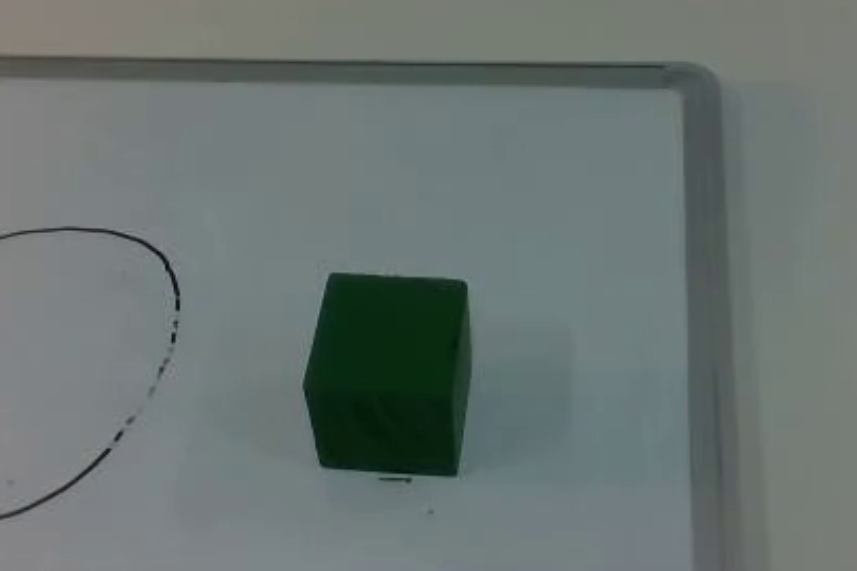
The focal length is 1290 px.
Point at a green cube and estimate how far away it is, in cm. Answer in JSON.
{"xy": [388, 369], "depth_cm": 41.3}
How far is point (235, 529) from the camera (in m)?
0.437
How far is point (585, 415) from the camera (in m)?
0.459
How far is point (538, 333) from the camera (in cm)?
48.5
